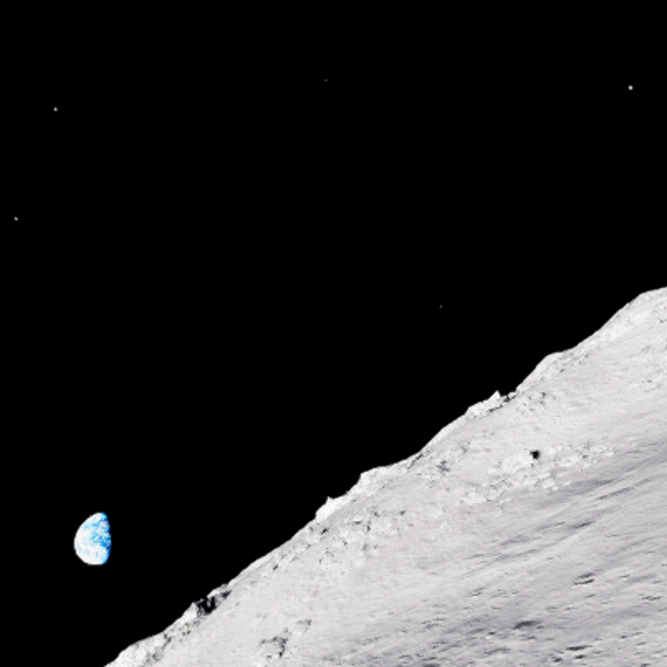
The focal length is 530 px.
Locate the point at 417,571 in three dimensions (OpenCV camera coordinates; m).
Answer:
(5.12, 14.58, 30.02)

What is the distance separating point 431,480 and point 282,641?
18234 millimetres

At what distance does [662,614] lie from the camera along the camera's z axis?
11807 millimetres

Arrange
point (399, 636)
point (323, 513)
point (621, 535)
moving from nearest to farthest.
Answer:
point (621, 535) → point (399, 636) → point (323, 513)

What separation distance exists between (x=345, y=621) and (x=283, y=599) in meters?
10.6

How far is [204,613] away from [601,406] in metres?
40.6

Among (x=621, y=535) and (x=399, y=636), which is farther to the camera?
(x=399, y=636)

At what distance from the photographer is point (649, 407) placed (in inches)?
1436

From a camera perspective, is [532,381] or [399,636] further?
[532,381]

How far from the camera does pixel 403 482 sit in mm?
48373

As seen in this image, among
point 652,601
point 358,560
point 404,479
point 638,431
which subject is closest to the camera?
point 652,601

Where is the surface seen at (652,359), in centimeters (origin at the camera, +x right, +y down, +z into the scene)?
(2884, 257, 4519)

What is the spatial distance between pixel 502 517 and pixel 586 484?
18.2 feet

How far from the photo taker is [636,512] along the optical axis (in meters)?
19.9

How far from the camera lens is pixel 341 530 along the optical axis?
43.6 meters

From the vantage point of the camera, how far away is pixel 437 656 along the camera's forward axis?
1725 centimetres

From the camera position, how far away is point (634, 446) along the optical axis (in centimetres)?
3100

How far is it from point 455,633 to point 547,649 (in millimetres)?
5907

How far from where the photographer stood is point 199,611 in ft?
158

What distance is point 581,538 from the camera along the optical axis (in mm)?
20648

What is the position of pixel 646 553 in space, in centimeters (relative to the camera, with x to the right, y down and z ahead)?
(1033, 729, 1567)

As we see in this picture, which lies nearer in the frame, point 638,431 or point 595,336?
point 638,431

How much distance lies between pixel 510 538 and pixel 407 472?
2420cm
